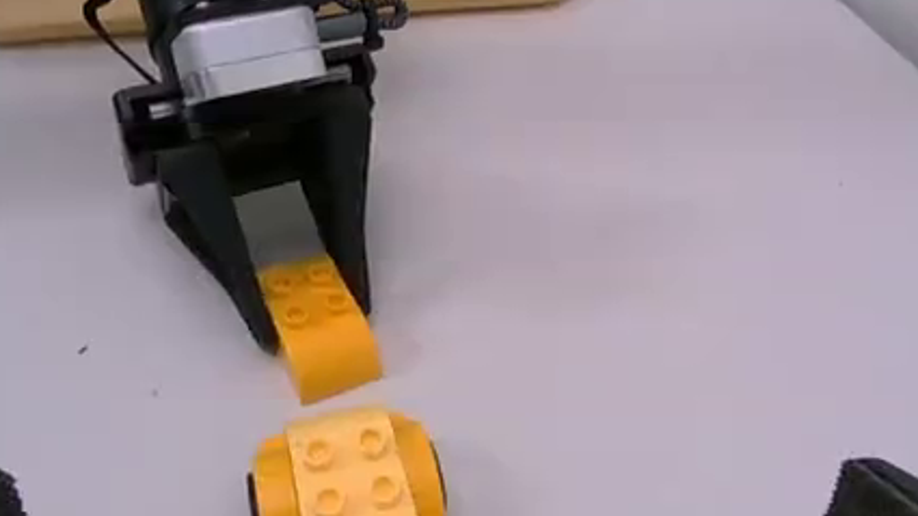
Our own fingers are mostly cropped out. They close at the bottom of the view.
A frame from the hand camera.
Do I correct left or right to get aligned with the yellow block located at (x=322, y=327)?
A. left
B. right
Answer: A
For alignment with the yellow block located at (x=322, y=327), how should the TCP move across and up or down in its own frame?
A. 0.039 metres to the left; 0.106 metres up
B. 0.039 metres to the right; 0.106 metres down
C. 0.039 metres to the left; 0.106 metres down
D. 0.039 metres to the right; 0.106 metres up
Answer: C
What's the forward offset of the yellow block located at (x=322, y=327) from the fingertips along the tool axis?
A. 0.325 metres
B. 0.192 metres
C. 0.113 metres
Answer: B
